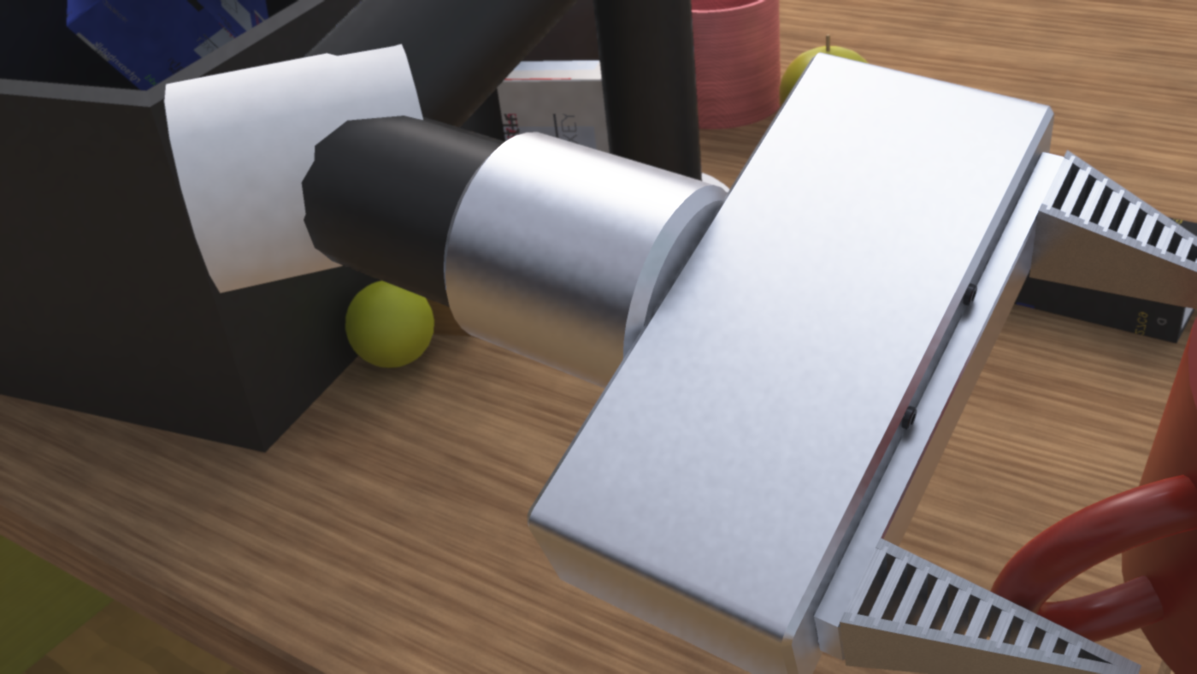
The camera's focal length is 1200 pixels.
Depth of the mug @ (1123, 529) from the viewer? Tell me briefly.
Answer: It's about 0.217 m away.
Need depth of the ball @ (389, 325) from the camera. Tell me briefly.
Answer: Its depth is about 0.569 m.
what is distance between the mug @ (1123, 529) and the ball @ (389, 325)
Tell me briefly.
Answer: Just about 0.404 m.
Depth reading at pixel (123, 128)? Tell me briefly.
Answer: Depth: 0.468 m.
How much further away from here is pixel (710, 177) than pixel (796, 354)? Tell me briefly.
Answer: Roughly 0.394 m.
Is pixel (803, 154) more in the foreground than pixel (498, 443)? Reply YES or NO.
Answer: YES
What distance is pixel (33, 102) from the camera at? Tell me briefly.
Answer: It's roughly 0.480 m from the lens.
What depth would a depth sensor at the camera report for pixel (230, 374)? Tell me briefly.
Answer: I'd estimate 0.528 m.
